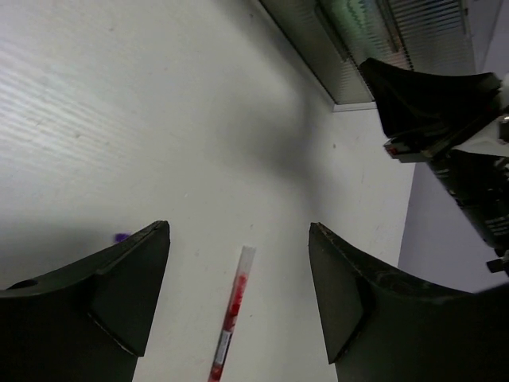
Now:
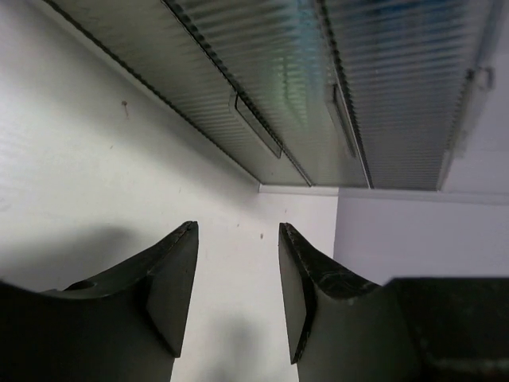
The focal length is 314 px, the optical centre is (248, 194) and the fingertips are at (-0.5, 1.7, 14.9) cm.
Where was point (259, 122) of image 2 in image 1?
[329, 27]
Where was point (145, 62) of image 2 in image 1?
out of view
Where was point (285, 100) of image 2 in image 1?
[348, 8]
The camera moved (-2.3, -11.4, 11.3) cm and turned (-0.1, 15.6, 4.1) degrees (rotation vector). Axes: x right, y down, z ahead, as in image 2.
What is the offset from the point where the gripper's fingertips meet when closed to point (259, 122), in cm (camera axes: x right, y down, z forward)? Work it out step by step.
Match in image 1: (329, 27)
Lens distortion: small
Without the rotation = (329, 27) rotated by (0.1, -15.6, -4.1) degrees = (230, 29)
Parallax in y = 29 - 122 = -93 px
Pixels from centre = 29 - 194 = -165 px
Depth = (focal length * move down - pixels from centre * move ahead) / parallax = (314 * (-11.4) - (-165) * 11.3) / (-93) = (-3579.6 - (-1864.5)) / (-93) = -1715.1 / (-93) = 18.4 cm
Right of the camera = (x - centre x) * depth / focal length = (259 - 248) * 18.4 / 314 = 0.6 cm
Down from the camera = (y - centre y) * depth / focal length = (122 - 194) * 18.4 / 314 = -4.2 cm
From the fingertips = (right, down, depth) - fingertips = (0.6, -4.2, 18.4) - (-0.5, 1.7, 14.9) = (1.1, -5.9, 3.5) cm
Between the fingers? no
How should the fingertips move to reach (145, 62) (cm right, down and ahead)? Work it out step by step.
Match in image 1: out of view, so can't triangulate
Depth by eye: about 15.7 cm
Right of the camera = (x - centre x) * depth / focal length = (145 - 248) * 15.7 / 314 = -5.1 cm
Down from the camera = (y - centre y) * depth / focal length = (62 - 194) * 15.7 / 314 = -6.6 cm
From the fingertips = (right, down, depth) - fingertips = (-5.1, -6.6, 15.7) - (-0.5, 1.7, 14.9) = (-4.6, -8.3, 0.8) cm
Between the fingers? no
